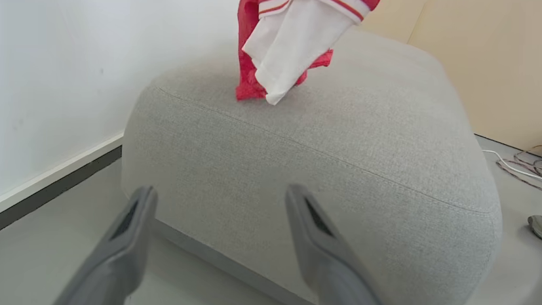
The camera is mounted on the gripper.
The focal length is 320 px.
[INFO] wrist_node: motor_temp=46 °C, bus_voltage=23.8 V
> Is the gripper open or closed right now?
The gripper is open, with a wide gap between its two fingers.
> What's the distance from my viewpoint to point (x=331, y=144)? Tell me briefly.
It's about 43.2 centimetres away.
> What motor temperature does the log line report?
46 °C
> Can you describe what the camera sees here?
A rounded, light grey upholstered piece, like a pouf or ottoman, sits on a grey floor beside a pale wall. Red and white fabric rests on top of it, and two grey gripper fingers reach in from the bottom of the view. Some thin cables lie on the floor at the right.
> How far is point (x=406, y=140) from the grey seat at pixel (x=318, y=135)? Tell me briefly.
Around 11.9 centimetres, point to point.
> Between point (x=177, y=44) and point (x=450, y=36), how far is it? Tell me briefly.
The distance is about 135.6 centimetres.
> I need the actual distance from point (x=490, y=61) to point (x=491, y=209), not the on-screen one. Tell me briefly.
That's roughly 151.7 centimetres.
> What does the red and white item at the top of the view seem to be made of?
It seems to be made of soft fabric.
